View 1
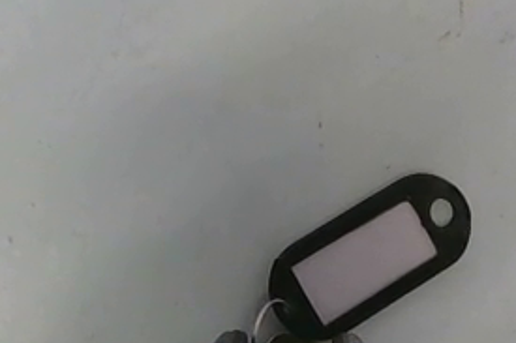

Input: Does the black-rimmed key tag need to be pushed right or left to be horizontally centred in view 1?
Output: Left
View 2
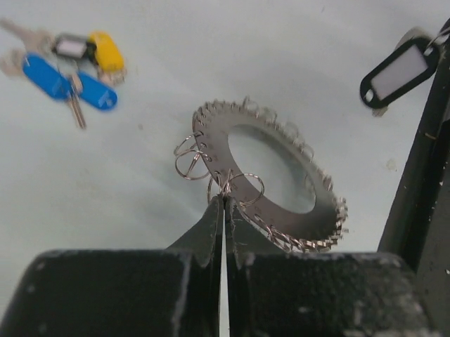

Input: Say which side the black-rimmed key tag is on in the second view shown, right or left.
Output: Left
